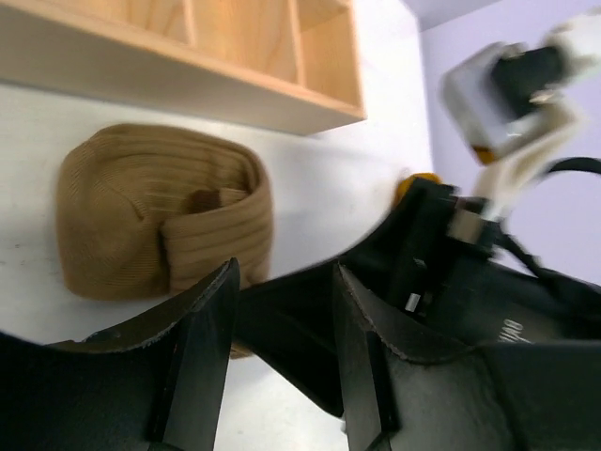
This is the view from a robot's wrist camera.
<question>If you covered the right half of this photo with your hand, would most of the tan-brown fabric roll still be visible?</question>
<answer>yes</answer>
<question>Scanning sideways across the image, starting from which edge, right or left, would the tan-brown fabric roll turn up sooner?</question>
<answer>left</answer>
